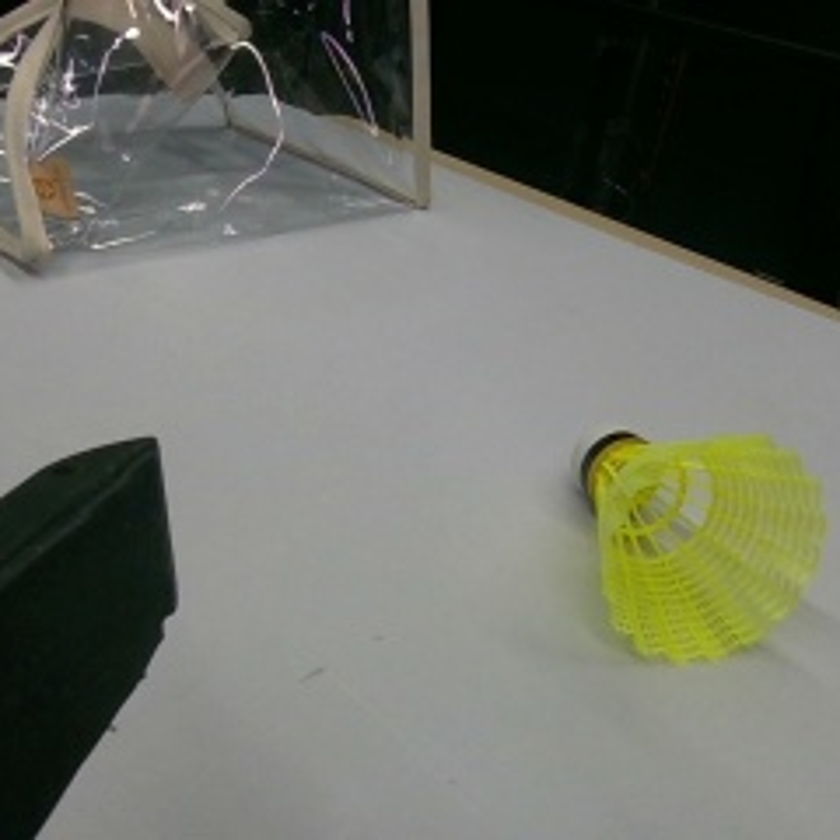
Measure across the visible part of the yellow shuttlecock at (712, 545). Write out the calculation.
Actual size ≈ 6.0 cm
Edge pixels: (696, 444), (730, 655)
Size in the image = √((730 − 696)² + (655 − 444)²) = 214 px
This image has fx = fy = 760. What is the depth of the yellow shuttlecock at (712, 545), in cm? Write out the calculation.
Distance = focal length × actual size ÷ size in the image = 760 × 6.0 ÷ 214 = 21.3 cm
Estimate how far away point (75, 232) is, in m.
0.348
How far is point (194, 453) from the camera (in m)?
0.247
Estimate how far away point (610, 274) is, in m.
0.451
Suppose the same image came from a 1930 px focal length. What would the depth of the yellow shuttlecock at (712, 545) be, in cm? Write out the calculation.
Distance = focal length × actual size ÷ size in the image = 1930 × 6.0 ÷ 214 = 54.1 cm
